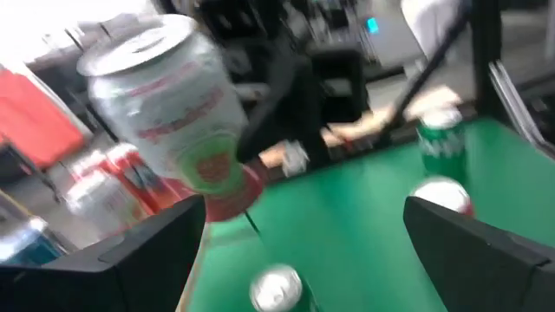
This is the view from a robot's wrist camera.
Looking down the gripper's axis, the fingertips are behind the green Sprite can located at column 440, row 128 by 30.6 cm.
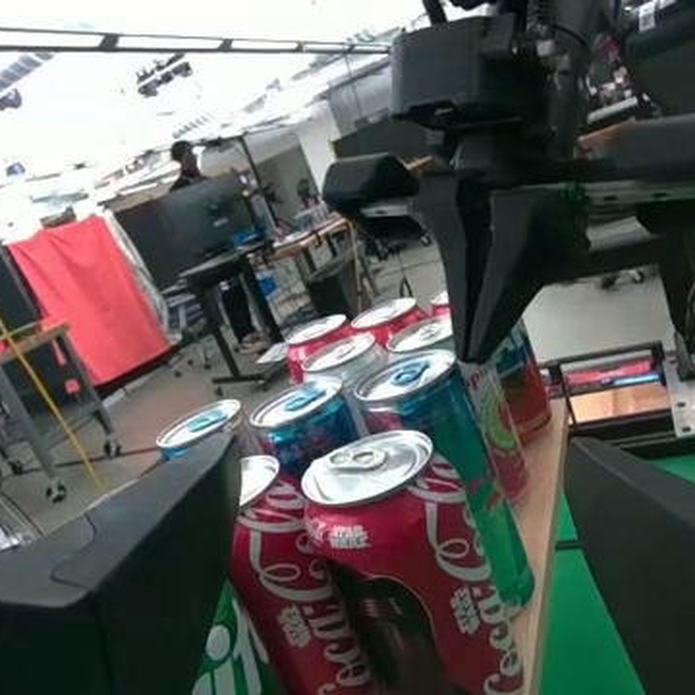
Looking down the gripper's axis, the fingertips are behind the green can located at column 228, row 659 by 6.8 cm.
